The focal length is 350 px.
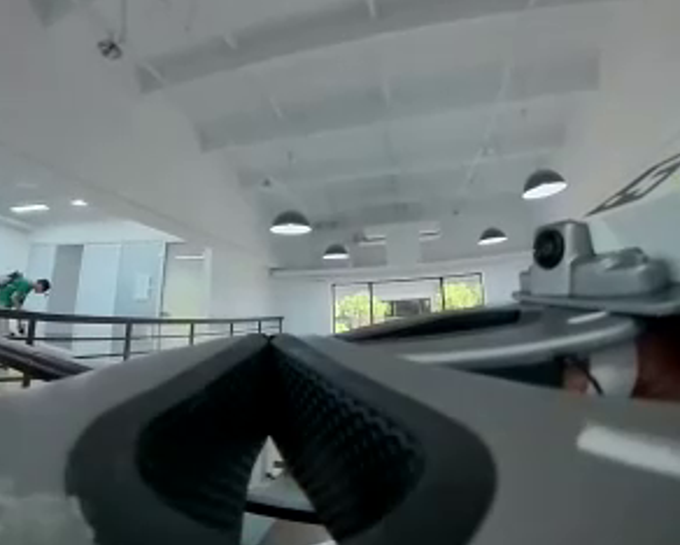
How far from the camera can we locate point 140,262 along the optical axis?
208.16 inches

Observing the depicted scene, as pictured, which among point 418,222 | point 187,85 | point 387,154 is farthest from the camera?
point 418,222

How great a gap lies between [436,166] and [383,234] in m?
1.563

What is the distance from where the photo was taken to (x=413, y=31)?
268.1 centimetres

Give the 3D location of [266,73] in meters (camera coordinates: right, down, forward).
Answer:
(-0.730, -2.097, 3.261)

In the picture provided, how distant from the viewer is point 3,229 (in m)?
4.608

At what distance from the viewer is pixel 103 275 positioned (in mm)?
5236

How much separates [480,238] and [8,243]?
8.513 meters

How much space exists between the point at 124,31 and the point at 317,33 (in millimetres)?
1760

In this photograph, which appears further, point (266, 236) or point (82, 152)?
point (266, 236)

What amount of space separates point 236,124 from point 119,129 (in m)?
1.710

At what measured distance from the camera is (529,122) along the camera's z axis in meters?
4.596

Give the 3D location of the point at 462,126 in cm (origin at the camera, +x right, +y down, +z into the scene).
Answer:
(177.0, -190.6, 460.7)

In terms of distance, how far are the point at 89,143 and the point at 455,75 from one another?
13.338 ft

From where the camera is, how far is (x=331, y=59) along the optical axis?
10.343 ft

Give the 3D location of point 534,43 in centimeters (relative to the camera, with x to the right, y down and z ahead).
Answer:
(221.4, -222.5, 310.1)

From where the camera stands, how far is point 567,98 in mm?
3867

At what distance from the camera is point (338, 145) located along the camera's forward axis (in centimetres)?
492.3

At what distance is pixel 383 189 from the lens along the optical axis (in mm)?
6074

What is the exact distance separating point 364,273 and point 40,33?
5830mm

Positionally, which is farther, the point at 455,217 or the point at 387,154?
the point at 455,217

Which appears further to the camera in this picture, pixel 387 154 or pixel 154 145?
pixel 387 154

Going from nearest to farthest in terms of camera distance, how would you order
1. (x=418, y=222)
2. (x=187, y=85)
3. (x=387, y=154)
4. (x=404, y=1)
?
1. (x=404, y=1)
2. (x=187, y=85)
3. (x=387, y=154)
4. (x=418, y=222)
